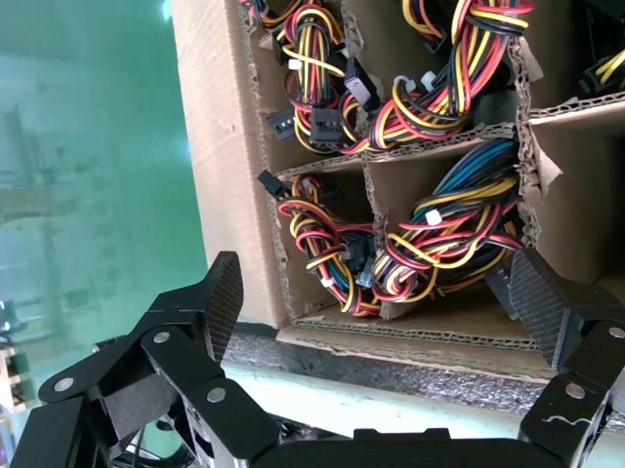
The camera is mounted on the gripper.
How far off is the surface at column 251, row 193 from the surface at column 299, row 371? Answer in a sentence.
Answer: The segment joining the surface at column 299, row 371 and the surface at column 251, row 193 has a length of 12.8 cm.
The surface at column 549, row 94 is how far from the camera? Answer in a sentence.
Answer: Looking through the camera, the surface at column 549, row 94 is about 17.5 cm away.
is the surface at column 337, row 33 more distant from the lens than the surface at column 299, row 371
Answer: no
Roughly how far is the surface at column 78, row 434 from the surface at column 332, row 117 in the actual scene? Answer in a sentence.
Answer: Taking depth into account, the surface at column 78, row 434 and the surface at column 332, row 117 are 17.2 cm apart.
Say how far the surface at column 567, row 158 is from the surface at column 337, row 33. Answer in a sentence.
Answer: Taking depth into account, the surface at column 567, row 158 and the surface at column 337, row 33 are 13.0 cm apart.
